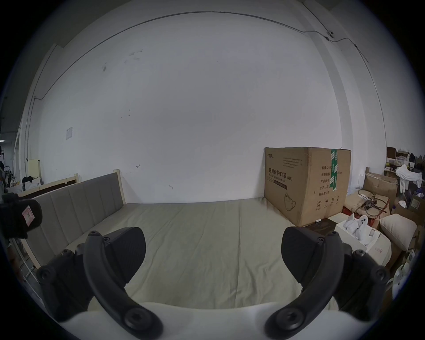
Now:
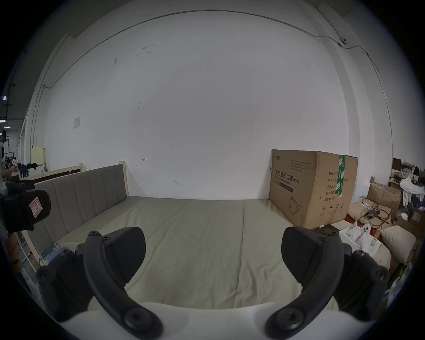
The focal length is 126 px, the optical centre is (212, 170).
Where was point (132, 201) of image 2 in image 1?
[129, 208]
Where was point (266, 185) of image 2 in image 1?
[260, 183]
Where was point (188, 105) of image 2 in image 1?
[178, 109]
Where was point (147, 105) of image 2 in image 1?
[138, 111]
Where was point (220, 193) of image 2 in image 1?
[215, 195]
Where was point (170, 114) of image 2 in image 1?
[161, 119]
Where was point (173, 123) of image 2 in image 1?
[164, 128]
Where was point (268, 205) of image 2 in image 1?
[263, 203]
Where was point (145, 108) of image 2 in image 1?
[136, 114]
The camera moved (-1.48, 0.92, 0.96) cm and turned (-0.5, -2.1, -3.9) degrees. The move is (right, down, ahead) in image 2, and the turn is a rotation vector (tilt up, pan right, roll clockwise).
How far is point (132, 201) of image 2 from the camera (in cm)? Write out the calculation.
Same point in image 1: (129, 208)
Lens distortion: too large to triangulate
Depth by eye ~ 103.5 cm
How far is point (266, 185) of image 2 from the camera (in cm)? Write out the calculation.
Same point in image 1: (260, 183)
Lens distortion: small
Without the rotation = (260, 183) rotated by (0.5, 2.1, 3.9) degrees = (264, 186)
Shift in x = 264 - 266 = -2 px, too small to triangulate
Depth by eye ~ 116.9 cm
